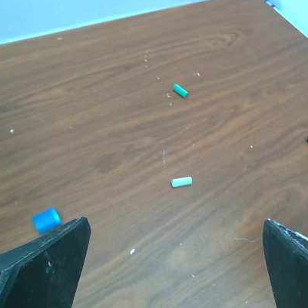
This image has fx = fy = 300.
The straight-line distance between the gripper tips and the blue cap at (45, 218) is 0.303 metres.
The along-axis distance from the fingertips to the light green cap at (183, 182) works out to 0.224 metres.
